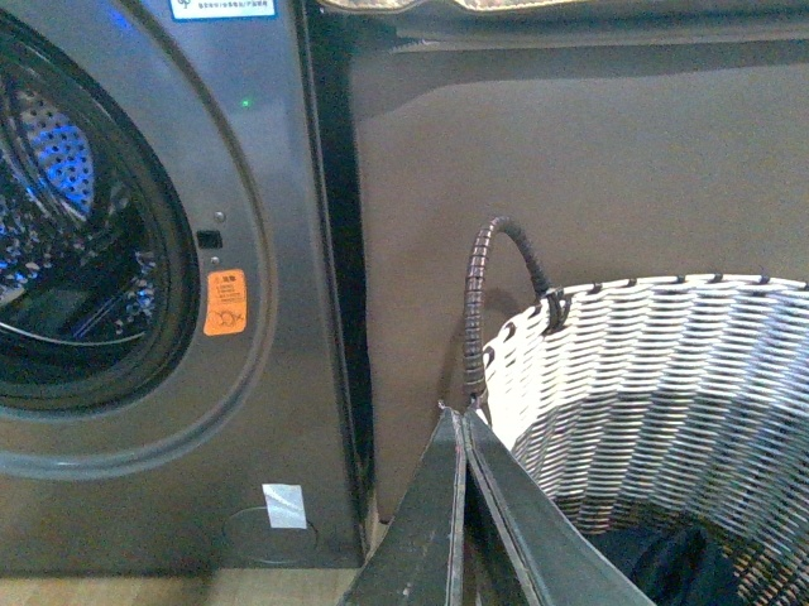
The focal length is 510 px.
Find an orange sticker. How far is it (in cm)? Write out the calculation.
Location: (225, 303)
Edges: (206, 302), (247, 302)
Apparent size = 247 - 206 = 41 px
Physical size ≈ 3.5 cm
Distance = focal length * physical size / apparent size = 510 * 3.5 / 41 = 43.5 cm
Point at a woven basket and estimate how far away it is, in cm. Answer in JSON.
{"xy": [656, 368], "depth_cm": 44.9}
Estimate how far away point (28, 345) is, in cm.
55.7
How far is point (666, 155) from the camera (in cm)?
37.0
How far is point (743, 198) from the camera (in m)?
0.386
